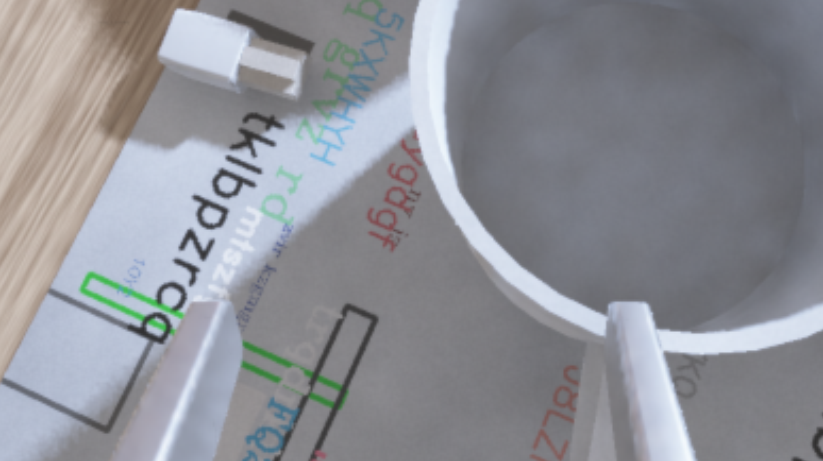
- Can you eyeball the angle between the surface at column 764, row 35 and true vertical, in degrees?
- ~0°
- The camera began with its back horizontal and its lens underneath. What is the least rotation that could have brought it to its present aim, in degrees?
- ~10°
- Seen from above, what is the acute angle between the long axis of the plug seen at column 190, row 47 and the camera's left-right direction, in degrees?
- ~18°
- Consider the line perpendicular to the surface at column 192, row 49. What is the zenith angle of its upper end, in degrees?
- ~1°
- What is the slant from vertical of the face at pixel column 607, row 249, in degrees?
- ~90°
